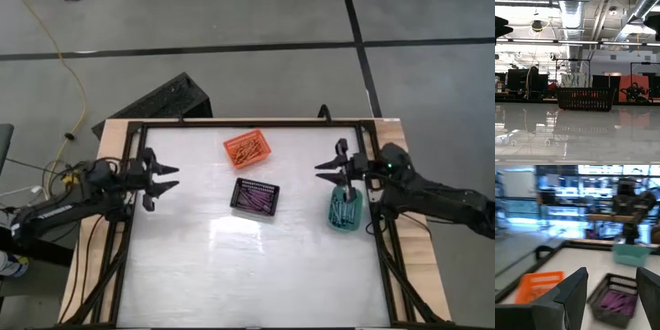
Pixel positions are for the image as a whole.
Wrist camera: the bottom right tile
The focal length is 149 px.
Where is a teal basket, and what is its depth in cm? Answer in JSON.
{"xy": [631, 253], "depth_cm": 72.4}
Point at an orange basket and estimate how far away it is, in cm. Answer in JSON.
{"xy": [538, 285], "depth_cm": 45.9}
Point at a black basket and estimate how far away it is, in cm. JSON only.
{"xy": [614, 299], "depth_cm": 42.9}
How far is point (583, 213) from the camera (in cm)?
391.7
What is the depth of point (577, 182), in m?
3.676
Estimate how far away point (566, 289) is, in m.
0.071
